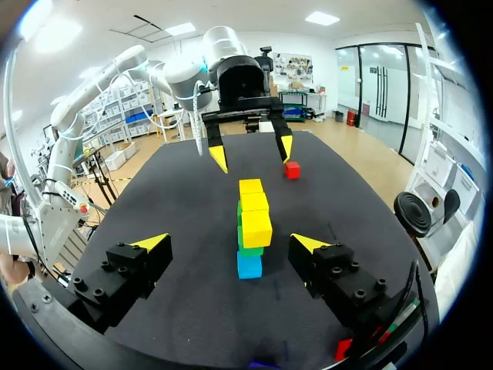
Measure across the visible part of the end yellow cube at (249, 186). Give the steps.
Actual size ≈ 2.9 cm
Opposite edges: (240, 187), (261, 185)
Size in the image = √((261 - 240)² + (187 - 185)²) = 21 px
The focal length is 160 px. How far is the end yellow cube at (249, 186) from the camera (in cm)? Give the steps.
Distance from the camera = focal length × actual size / size in the image = 160 × 2.9 / 21 = 22.1 cm
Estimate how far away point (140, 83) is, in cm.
310.2
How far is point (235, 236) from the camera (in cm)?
25.6
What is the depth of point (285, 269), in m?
0.195
